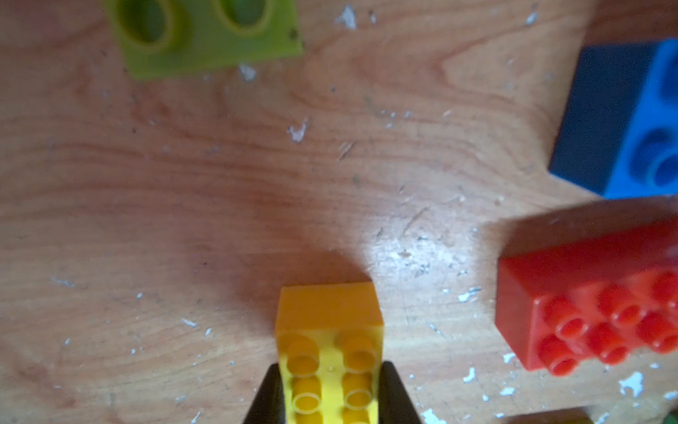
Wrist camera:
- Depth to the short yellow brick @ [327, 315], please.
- 8.3 cm
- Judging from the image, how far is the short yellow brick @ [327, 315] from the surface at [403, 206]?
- 3.8 cm
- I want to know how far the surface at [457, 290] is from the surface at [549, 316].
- 2.7 cm
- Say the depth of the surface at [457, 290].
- 10.3 cm
